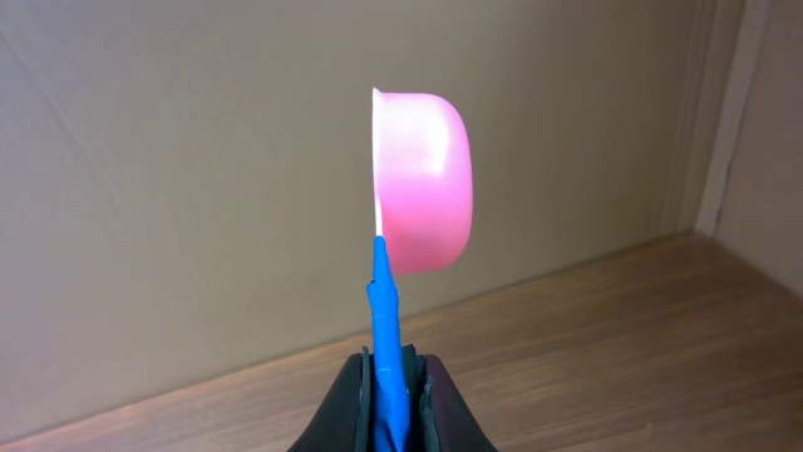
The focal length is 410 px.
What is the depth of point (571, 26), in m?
0.458
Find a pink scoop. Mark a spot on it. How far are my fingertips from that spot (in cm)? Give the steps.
Where the fingertips would meet: at (396, 374), depth: about 9.5 cm
Pink scoop: at (422, 157), depth: about 12.7 cm
Forward = object depth - fingertip depth = 12.7 - 9.5 = 3.2 cm
Right of the fingertips: about 0.8 cm
Down from the fingertips: about -5.6 cm
Straight-line distance = sqrt(forward^2 + right^2 + down^2) = sqrt(3.2^2 + 0.8^2 + (-5.6)^2) = 6.5 cm
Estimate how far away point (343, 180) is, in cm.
50.8
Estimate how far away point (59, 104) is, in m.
0.411
